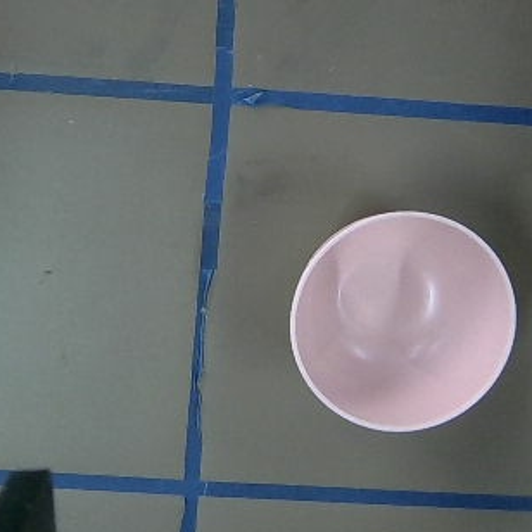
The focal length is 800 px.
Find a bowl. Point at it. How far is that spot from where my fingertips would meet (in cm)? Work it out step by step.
Where the fingertips would meet: at (293, 485), depth: about 16.0 cm
Bowl: at (405, 310), depth: about 47.3 cm
Forward = object depth - fingertip depth = 47.3 - 16.0 = 31.3 cm
Right of the fingertips: about 9.0 cm
Down from the fingertips: about 0.9 cm
Straight-line distance = sqrt(forward^2 + right^2 + down^2) = sqrt(31.3^2 + 9.0^2 + 0.9^2) = 32.6 cm
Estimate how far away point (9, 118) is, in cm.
45.2
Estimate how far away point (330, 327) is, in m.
0.467
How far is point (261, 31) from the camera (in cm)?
45.0
